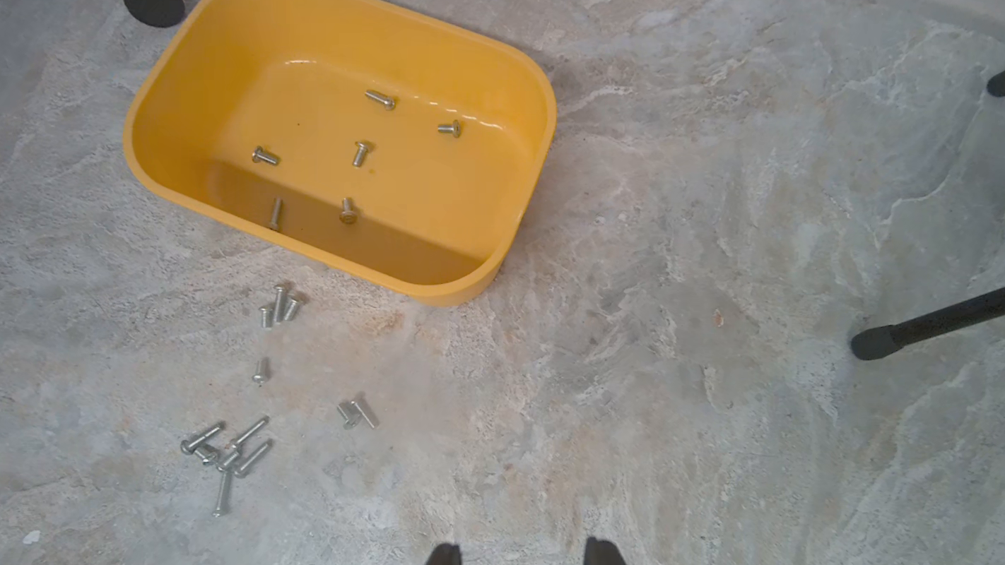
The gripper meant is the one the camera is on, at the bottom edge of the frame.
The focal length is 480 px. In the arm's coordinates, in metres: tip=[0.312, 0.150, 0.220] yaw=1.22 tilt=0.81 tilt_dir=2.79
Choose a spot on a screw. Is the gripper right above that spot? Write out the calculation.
Screw: at (196, 441)
Spot straight below the gripper: (523, 503)
Error right in the picture ≈ -0.204 m
Error up in the picture ≈ 0.032 m
Picture right, in the arm's axes = (cos(yaw), sin(yaw)) = (cos(1.22), sin(1.22)) = (0.344, 0.939)
Picture up, in the arm's axes = (-sin(yaw), cos(yaw)) = (-0.939, 0.344)
Move = error right × picture right + error up × picture up = -0.204 × (0.344, 0.939) + 0.032 × (-0.939, 0.344) = (-0.100, -0.181) m
New position = tip + move = (0.312, 0.150) + (-0.100, -0.181) = (0.212, -0.031) m
Distance to move = √((-0.100)² + (-0.181)²) = 0.207 m
Lined up (within 0.02 m)? 0.207 ≥ 0.02, so no
